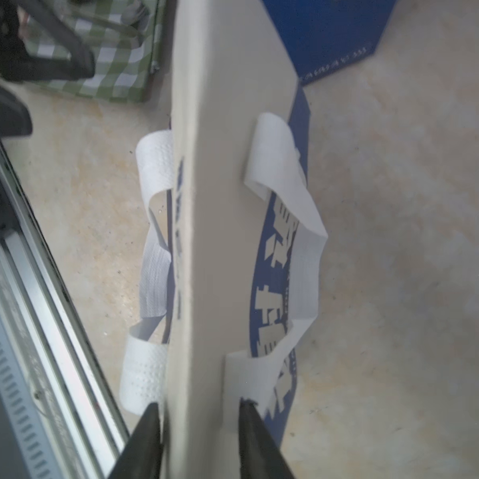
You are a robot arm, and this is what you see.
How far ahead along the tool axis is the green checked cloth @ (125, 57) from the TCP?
Roughly 37.9 centimeters.
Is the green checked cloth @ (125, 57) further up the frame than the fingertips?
Yes.
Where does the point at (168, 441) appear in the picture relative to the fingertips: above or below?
Below.
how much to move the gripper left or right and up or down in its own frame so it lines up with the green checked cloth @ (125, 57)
10.9 centimeters to the left, 15.0 centimeters up.
